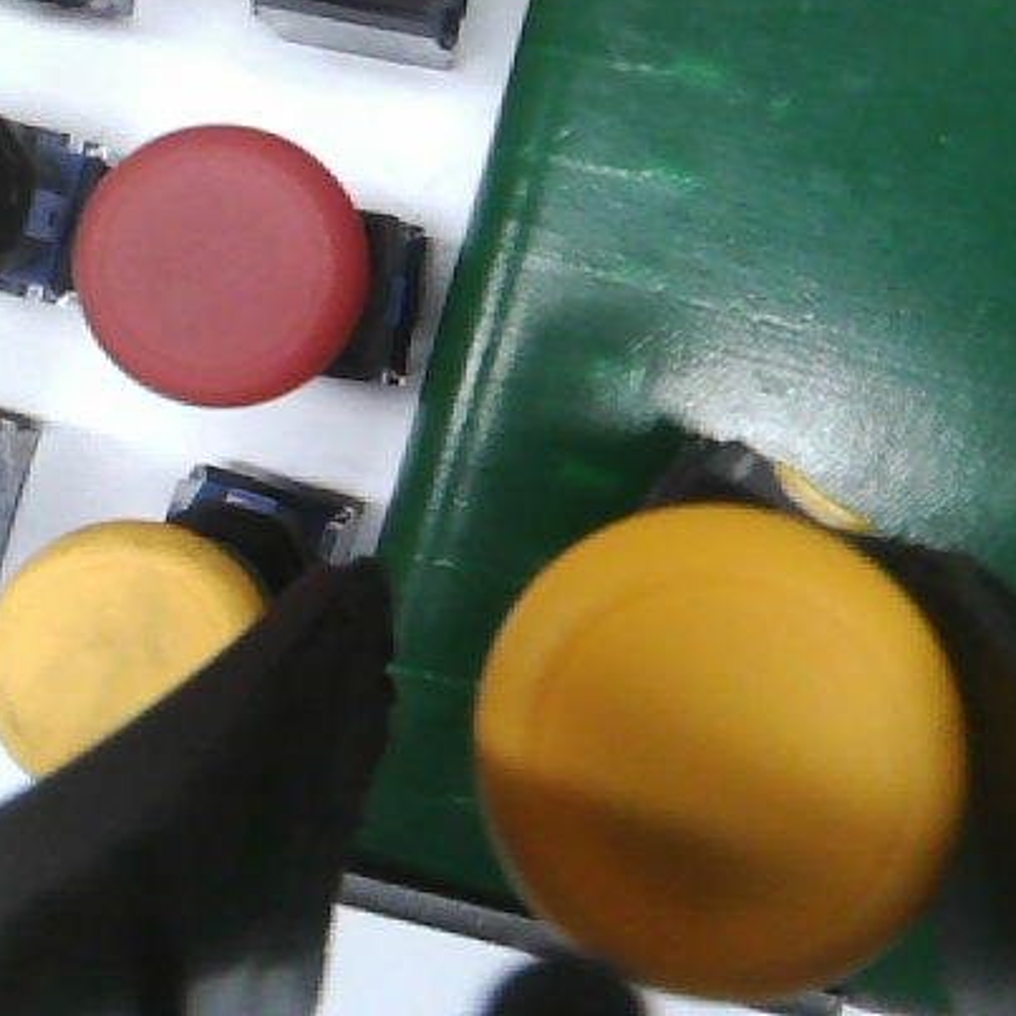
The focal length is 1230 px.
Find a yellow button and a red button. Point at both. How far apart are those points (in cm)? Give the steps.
Yellow button: pixel (124, 606), depth ~ 16.4 cm
Red button: pixel (218, 260), depth ~ 16.4 cm
Offset across the image ~ 4.7 cm
Depth offset = 16.4 - 16.4 = 0.0 cm
Straight-line distance = sqrt(offset across the image**2 + depth offset**2) = sqrt(4.7**2 + 0.0**2) = 4.7 cm
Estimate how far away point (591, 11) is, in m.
0.173
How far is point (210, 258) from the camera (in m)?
0.164
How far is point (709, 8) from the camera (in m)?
0.173
